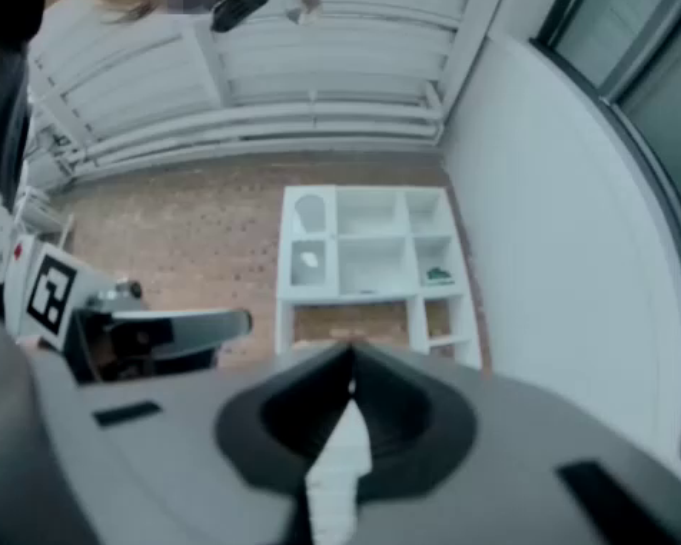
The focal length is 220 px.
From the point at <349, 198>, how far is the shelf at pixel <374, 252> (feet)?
1.2 feet.
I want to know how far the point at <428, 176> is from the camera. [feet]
5.3 feet.
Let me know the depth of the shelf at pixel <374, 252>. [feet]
4.5 feet.
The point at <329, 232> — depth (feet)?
3.7 feet.
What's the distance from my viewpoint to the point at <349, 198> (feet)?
4.2 feet.
